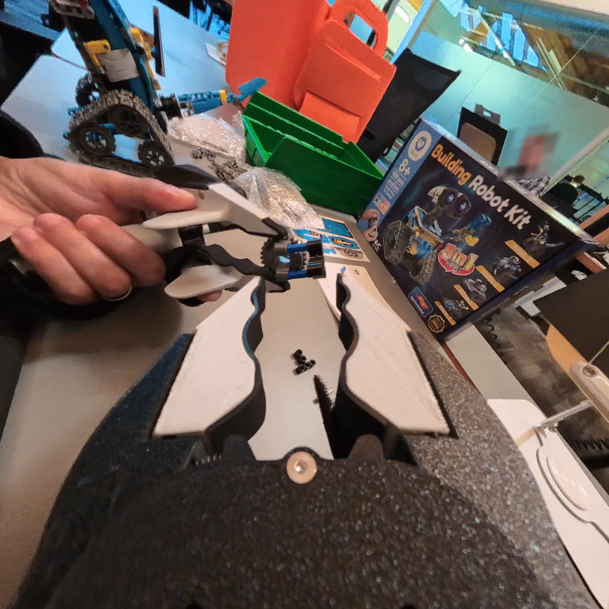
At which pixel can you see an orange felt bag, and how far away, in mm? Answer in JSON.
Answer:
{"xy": [313, 66], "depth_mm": 527}

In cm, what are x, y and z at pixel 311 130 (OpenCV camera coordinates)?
(1.7, -42.1, 61.9)

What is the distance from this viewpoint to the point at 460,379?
75 mm

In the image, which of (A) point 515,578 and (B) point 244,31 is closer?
(A) point 515,578

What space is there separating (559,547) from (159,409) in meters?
0.087

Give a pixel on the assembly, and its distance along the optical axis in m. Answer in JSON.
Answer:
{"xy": [295, 258], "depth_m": 0.151}

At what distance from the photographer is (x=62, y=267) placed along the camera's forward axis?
0.487ft

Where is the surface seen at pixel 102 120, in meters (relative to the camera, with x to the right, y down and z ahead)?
(-0.247, -0.226, 0.313)

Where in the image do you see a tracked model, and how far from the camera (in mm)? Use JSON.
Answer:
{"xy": [115, 121], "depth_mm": 301}

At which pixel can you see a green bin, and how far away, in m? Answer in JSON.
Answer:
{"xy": [313, 154], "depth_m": 0.456}

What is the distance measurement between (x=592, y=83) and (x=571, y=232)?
14.466 ft

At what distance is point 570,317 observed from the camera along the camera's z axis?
0.318m

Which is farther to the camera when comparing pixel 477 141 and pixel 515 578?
pixel 477 141

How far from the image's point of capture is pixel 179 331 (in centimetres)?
23.4

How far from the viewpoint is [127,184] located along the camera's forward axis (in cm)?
16.6

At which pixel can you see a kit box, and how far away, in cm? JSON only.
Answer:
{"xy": [461, 230], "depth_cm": 39.4}

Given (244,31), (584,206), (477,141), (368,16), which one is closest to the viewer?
(368,16)

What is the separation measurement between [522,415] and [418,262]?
298 mm

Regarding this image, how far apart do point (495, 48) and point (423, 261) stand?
5.282 m

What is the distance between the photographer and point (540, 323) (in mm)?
3134

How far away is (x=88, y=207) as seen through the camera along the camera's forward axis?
0.170 meters

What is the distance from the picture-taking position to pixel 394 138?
1.050 metres
